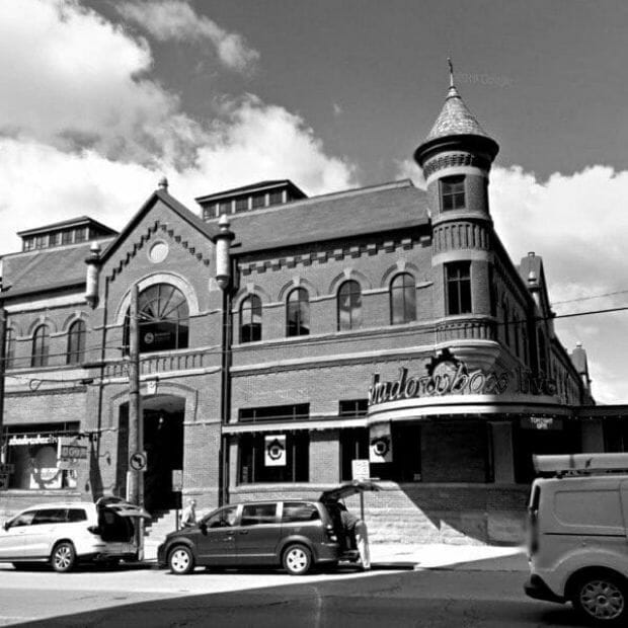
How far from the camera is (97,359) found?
30.7m

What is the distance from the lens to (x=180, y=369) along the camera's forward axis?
2894 centimetres

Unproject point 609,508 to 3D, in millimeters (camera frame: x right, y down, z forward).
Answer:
(3908, 2581, 10320)

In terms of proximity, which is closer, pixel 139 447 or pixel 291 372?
pixel 139 447

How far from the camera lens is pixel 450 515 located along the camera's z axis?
23703 millimetres

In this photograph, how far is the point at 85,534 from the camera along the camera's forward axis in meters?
18.6

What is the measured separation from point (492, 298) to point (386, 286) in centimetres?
354

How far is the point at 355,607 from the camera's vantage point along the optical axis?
11.5 meters

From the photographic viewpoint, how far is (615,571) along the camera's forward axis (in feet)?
32.4

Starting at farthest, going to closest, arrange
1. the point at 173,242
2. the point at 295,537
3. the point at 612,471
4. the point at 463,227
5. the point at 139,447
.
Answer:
the point at 173,242 → the point at 463,227 → the point at 139,447 → the point at 295,537 → the point at 612,471

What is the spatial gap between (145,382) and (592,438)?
15.8m

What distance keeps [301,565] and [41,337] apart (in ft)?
68.3

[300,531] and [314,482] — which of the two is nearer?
[300,531]

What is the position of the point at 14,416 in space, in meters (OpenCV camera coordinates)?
(-12.38, 4.25, 32.25)

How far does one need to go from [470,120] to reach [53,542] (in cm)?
1823

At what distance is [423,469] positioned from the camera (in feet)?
80.2

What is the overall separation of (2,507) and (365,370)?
16178 millimetres

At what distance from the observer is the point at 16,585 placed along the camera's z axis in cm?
1484

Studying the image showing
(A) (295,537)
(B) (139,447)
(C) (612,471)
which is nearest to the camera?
(C) (612,471)

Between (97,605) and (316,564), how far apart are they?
5.76 meters

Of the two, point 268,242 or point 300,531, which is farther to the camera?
point 268,242

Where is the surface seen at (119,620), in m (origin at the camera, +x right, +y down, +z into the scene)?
(-2.63, 4.13, 10.51)

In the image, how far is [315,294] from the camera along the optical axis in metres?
27.5
